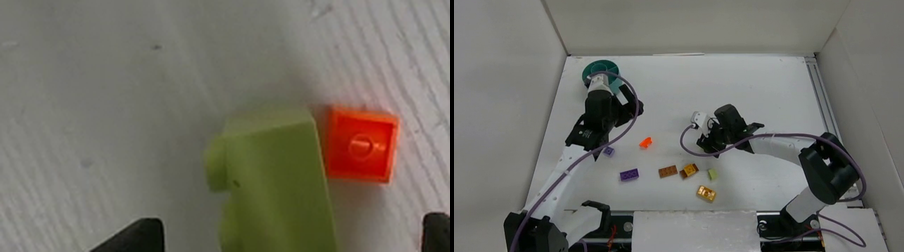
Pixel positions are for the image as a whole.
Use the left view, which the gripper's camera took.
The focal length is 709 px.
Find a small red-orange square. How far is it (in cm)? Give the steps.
Position in the image: (361, 143)
Endpoints: (355, 179), (362, 110)
Size in pixels = sqrt((362 - 355)^2 + (179 - 110)^2) = 69 px
Physical size: about 1.6 cm
Depth = focal length * physical size / size in pixels = 709 * 1.6 / 69 = 16.4 cm
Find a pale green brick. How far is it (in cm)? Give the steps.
Position in the image: (279, 226)
Endpoints: (219, 239), (332, 220)
Size in pixels = sqrt((332 - 219)^2 + (239 - 220)^2) = 115 px
Physical size: about 2.5 cm
Depth = focal length * physical size / size in pixels = 709 * 2.5 / 115 = 15.4 cm
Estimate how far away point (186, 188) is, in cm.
17.0
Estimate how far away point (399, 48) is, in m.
0.17
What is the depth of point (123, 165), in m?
0.17
